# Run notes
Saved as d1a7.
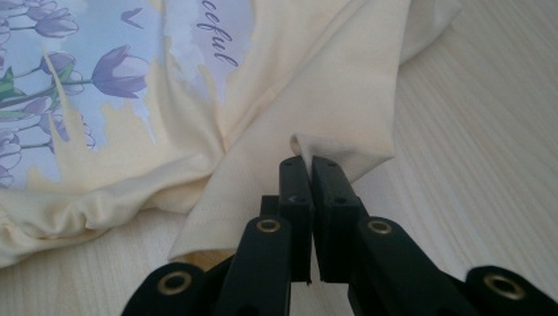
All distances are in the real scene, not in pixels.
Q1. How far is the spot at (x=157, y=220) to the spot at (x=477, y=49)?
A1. 25.5 cm

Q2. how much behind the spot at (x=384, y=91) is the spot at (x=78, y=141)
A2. 2.6 cm

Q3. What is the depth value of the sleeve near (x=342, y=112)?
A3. 13.5 cm

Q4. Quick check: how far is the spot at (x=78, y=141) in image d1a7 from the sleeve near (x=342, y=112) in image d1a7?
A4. 14.5 cm

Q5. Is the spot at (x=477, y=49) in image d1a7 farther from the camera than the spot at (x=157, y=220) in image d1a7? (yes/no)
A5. yes

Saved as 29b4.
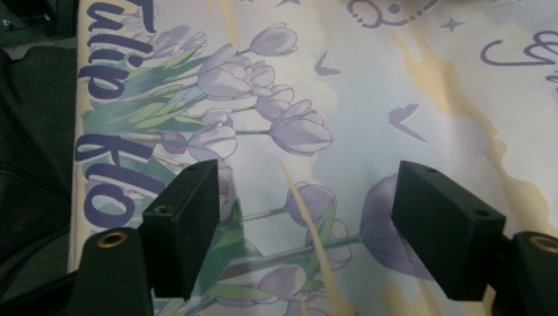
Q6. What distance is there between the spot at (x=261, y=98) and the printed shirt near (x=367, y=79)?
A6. 4.8 cm

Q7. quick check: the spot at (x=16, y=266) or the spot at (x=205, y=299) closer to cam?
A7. the spot at (x=205, y=299)

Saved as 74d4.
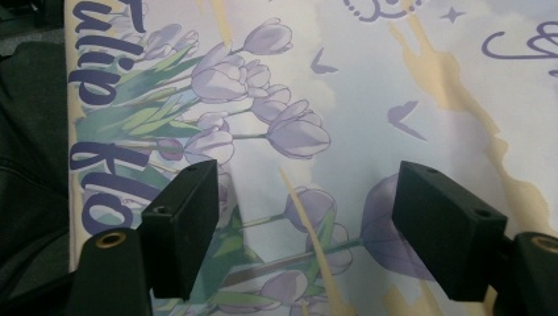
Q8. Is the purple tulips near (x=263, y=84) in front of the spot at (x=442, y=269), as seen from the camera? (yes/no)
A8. no

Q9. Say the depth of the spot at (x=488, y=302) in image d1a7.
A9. 5.2 cm

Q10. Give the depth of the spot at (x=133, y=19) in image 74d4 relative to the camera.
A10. 14.4 cm

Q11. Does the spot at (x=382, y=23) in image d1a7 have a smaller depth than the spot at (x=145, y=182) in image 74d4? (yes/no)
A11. no

